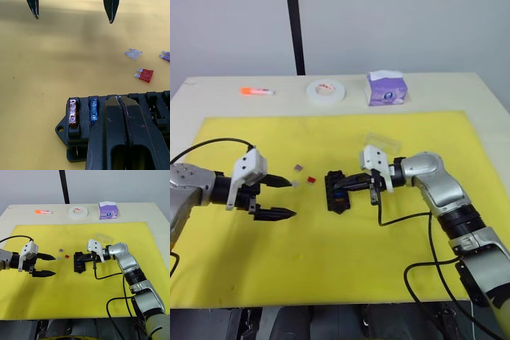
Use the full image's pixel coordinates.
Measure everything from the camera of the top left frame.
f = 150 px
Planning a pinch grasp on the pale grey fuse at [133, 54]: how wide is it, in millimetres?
Roughly 19 millimetres.
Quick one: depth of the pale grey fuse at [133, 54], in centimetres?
Roughly 18.5 centimetres.
